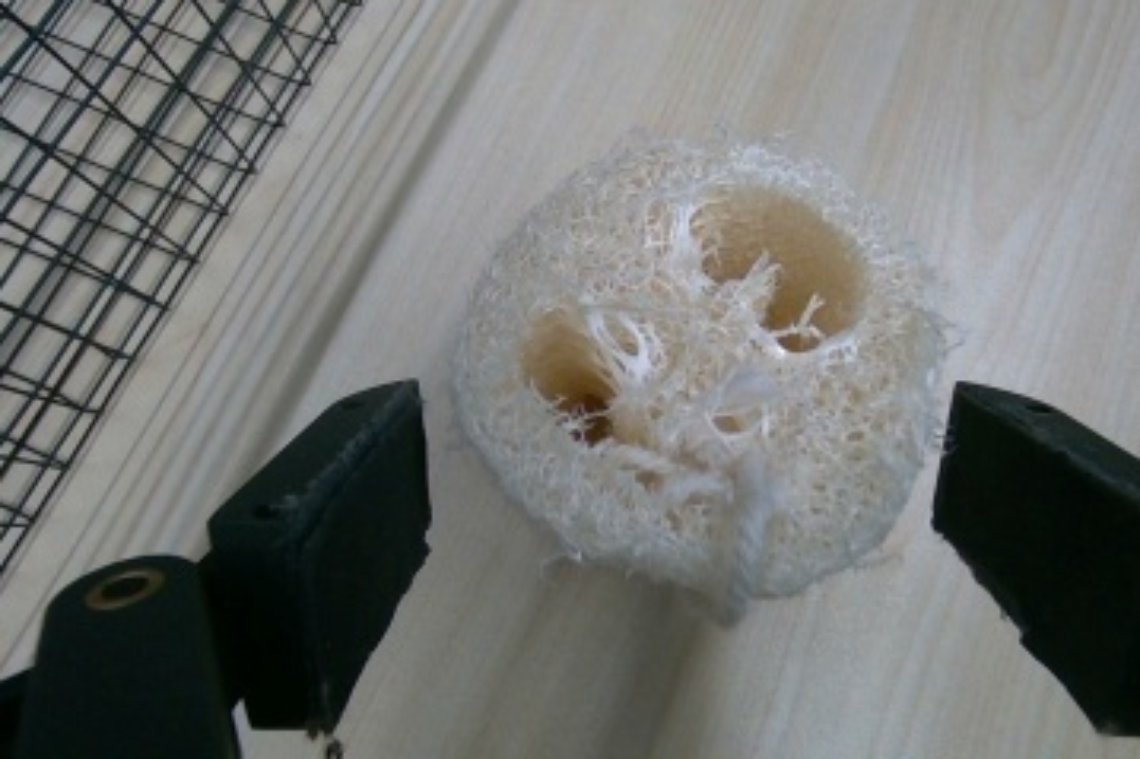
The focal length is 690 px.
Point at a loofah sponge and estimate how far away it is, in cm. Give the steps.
Location: (700, 347)
Edge pixels: (488, 277), (924, 453)
Apparent size = √((924 - 488)² + (453 - 277)²) = 470 px
Actual size ≈ 5.8 cm
Depth = focal length · actual size / apparent size = 690 · 5.8 / 470 = 8.5 cm
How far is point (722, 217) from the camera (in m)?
0.09
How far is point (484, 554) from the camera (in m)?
0.15
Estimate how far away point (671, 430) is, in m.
0.08
